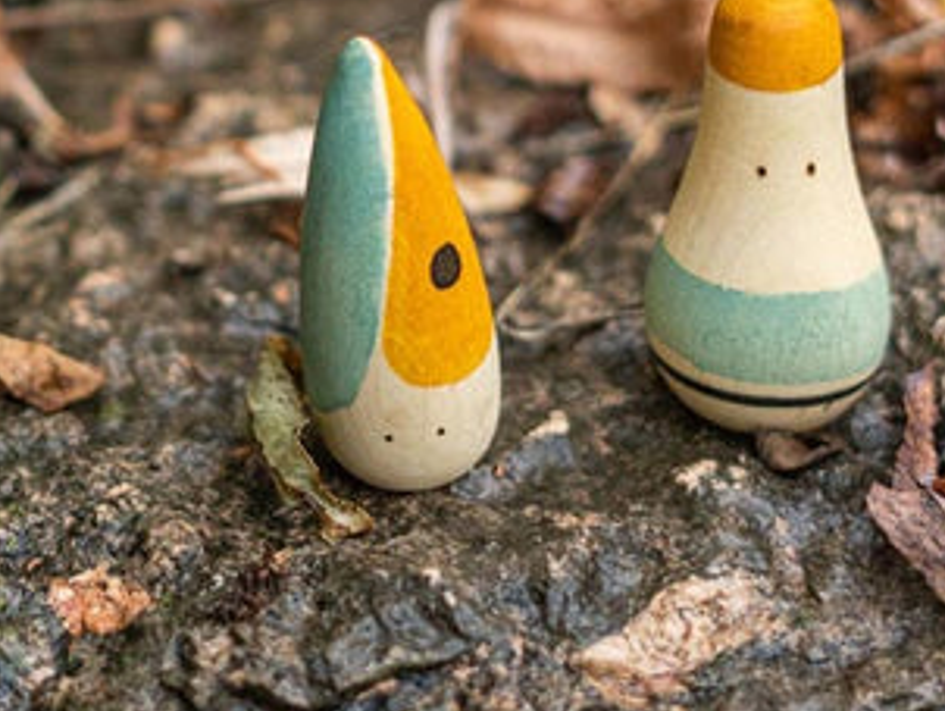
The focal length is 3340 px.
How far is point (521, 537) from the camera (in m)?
0.418
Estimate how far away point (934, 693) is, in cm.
40.1
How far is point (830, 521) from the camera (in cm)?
42.2
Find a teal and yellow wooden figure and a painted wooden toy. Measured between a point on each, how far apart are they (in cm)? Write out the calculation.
Teal and yellow wooden figure: pixel (392, 289), depth ≈ 40.0 cm
Painted wooden toy: pixel (768, 227), depth ≈ 41.0 cm
Offset in the image plane ≈ 4.7 cm
Depth offset = 41.0 − 40.0 = 1.0 cm
Total distance = √(offset in the image plane² + depth offset²) = √(4.7² + 1.0²) = 4.8 cm
